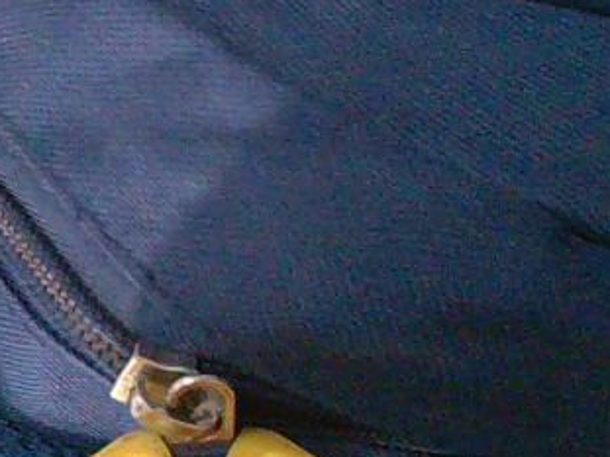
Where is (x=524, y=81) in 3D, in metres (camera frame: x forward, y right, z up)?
(0.106, 0.029, 0.020)

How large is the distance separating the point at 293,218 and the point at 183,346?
21 millimetres

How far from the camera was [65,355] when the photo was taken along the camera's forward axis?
0.325 feet

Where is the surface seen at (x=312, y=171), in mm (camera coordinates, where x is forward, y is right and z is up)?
(100, 1, 7)

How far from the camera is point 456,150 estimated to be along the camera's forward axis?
0.102 metres

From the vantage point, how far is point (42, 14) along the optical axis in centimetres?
10.8

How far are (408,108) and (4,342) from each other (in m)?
0.064

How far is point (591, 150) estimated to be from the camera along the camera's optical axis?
0.339 ft

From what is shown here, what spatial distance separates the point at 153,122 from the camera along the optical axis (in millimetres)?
102

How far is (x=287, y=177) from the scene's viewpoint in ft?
0.326

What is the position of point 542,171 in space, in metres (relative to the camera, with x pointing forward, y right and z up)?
(0.102, 0.030, 0.007)

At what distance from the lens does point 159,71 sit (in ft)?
0.337

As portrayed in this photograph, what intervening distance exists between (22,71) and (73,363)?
0.141 ft

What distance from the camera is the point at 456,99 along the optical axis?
0.344 ft

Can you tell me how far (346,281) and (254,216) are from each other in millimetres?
14

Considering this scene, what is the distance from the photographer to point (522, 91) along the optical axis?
0.106m

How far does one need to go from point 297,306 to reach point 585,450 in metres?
0.038
